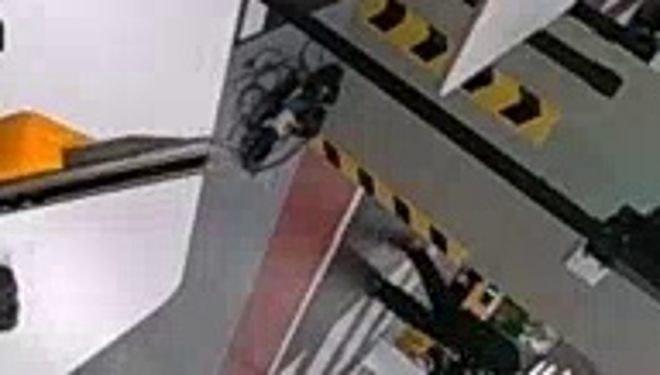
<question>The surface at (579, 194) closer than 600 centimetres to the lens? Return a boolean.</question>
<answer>true</answer>
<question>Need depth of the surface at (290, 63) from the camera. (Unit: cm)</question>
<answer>257.5 centimetres</answer>
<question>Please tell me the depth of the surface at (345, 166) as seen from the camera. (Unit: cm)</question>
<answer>306.6 centimetres</answer>
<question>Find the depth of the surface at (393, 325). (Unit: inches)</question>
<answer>370.4 inches</answer>
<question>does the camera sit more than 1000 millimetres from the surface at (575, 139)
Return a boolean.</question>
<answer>true</answer>
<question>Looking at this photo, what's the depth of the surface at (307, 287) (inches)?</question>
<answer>194.7 inches</answer>
